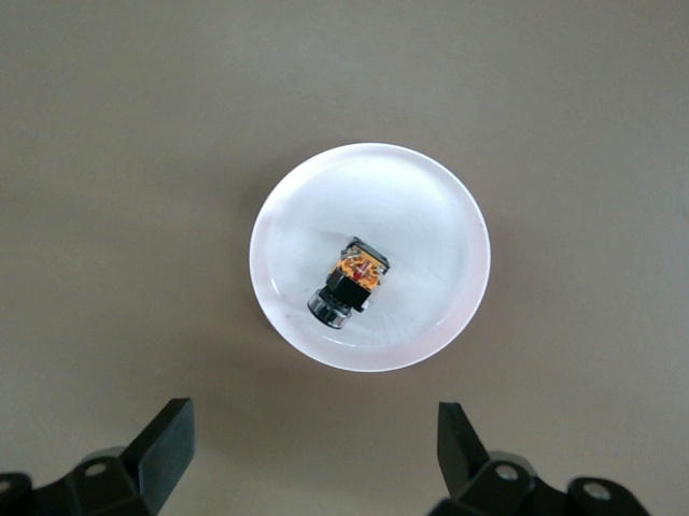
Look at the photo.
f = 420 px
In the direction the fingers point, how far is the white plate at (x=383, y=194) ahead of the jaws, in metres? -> 0.166 metres
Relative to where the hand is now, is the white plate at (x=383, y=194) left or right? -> right
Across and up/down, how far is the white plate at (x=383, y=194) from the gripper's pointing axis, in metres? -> right by 0.040 metres and up by 0.091 metres
